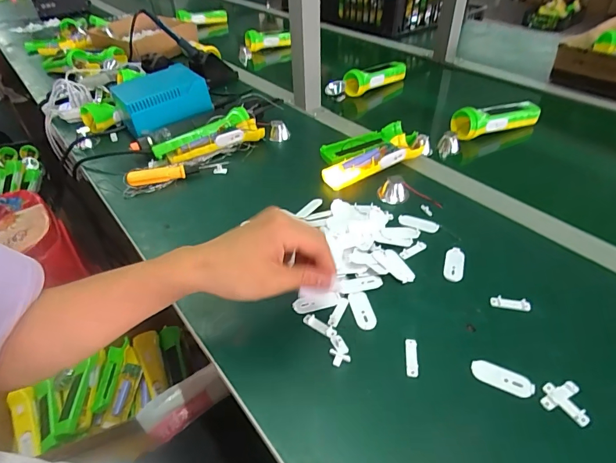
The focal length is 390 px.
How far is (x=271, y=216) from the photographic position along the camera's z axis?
32.5cm

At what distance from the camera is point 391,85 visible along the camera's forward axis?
35.81 inches

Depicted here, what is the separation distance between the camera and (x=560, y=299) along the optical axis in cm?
40.4

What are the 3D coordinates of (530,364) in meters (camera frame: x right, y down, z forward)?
(0.199, 0.119, 0.346)

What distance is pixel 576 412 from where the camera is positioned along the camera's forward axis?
316mm

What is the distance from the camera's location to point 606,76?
2.629 ft

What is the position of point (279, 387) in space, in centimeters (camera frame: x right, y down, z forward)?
(-2.5, 13.9, 34.6)

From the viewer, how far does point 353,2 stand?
1335 millimetres

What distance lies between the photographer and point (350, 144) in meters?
0.66

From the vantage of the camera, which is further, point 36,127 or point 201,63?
point 36,127

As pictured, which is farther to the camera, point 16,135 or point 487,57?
point 16,135

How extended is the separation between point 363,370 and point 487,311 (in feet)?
0.49

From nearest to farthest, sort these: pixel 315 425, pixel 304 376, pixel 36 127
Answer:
pixel 315 425 → pixel 304 376 → pixel 36 127

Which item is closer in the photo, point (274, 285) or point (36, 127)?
point (274, 285)

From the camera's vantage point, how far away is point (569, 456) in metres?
0.30

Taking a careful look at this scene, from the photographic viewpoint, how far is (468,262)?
451 mm

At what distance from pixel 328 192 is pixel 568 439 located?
0.41 meters

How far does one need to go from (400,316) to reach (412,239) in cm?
12.2

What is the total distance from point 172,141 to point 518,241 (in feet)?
1.72

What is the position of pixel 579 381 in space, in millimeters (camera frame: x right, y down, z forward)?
(234, 129, 335)

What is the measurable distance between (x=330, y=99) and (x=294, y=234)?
2.023 ft

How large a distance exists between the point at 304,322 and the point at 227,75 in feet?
2.23

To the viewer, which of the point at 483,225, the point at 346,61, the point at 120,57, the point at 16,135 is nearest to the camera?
the point at 483,225
